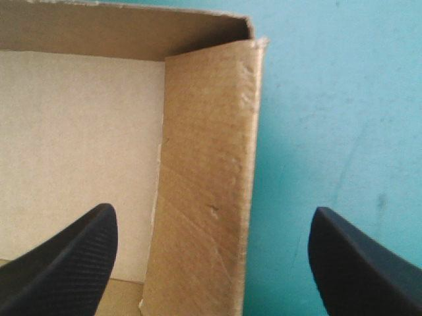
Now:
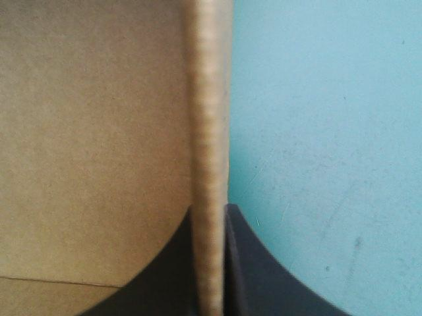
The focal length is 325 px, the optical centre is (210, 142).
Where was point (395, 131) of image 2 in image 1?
[416, 37]
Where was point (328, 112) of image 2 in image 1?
[316, 31]
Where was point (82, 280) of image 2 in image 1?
out of view
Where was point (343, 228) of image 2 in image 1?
[360, 186]
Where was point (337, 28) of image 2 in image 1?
out of view
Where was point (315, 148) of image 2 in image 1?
[307, 87]
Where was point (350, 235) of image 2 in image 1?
[370, 193]
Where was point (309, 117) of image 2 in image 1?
[291, 44]
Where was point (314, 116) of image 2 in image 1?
[299, 42]
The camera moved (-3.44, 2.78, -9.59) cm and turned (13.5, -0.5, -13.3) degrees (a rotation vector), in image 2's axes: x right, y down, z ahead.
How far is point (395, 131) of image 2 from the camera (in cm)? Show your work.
In image 1: (416, 37)
Lens distortion: small
Corrected for the turn = (416, 37) rotated by (-13.5, 0.5, 13.3) degrees = (423, 164)
Shift in y = 164 − 131 = 33 px
Pixels from centre = 164 − 142 = 22 px
Depth = (focal length × move down − pixels from centre × move ahead) ÷ shift = (325 × 2.78 − 22 × (-9.59)) ÷ 33 = (903.5 − (-210.98)) ÷ 33 = 1114.48 ÷ 33 = 33.8 cm
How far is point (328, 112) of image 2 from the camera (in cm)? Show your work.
In image 1: (316, 31)
Lens distortion: small
Corrected for the turn = (316, 31) rotated by (-13.5, 0.5, 13.3) degrees = (328, 137)
Shift in y = 137 − 112 = 25 px
Pixels from centre = 137 − 142 = -5 px
Depth = (focal length × move down − pixels from centre × move ahead) ÷ shift = (325 × 2.78 − (-5) × (-9.59)) ÷ 25 = (903.5 − 47.95) ÷ 25 = 855.55 ÷ 25 = 34.2 cm
